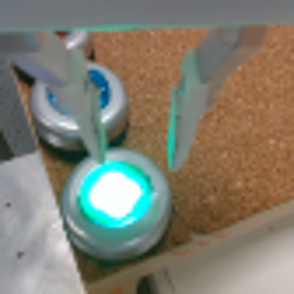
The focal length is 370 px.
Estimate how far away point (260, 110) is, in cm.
30.1
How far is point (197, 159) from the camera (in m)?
0.274
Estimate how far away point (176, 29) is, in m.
0.346
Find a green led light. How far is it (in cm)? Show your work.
Pixel: (113, 194)
Edge pixels: (78, 194), (148, 194)
Size in the image = 148 - 78 = 70 px
Actual size ≈ 4.1 cm
Distance from the camera = focal length · actual size / size in the image = 370 · 4.1 / 70 = 21.7 cm
